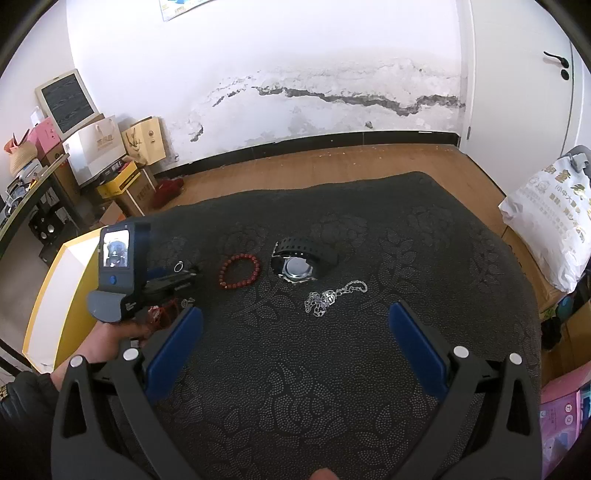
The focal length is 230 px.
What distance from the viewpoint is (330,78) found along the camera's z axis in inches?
44.64

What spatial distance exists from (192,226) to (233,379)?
31.5cm

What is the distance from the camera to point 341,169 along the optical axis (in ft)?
4.27

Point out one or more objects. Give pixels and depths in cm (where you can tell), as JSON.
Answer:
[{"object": "silver chain", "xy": [332, 295]}, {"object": "cracked white wall", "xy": [296, 74], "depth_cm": 112.1}, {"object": "wooden floor", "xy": [351, 163], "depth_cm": 133.3}]

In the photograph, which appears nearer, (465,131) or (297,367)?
(297,367)

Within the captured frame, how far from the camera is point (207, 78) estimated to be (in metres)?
1.10

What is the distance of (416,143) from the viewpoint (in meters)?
1.41

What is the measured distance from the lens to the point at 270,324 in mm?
268

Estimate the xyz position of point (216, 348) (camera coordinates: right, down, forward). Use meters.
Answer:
(-0.103, 0.135, 0.253)

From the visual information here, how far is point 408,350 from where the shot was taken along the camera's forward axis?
0.08m

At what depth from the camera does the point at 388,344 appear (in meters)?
0.22

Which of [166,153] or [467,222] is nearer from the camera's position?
[467,222]

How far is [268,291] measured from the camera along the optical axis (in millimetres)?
301

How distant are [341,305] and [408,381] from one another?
12.7 centimetres

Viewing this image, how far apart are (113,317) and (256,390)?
6.98 inches

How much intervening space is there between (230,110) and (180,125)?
16.04 inches

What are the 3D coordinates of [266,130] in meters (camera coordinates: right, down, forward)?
(-0.210, -0.771, 1.411)

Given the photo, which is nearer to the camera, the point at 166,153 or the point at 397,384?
the point at 397,384
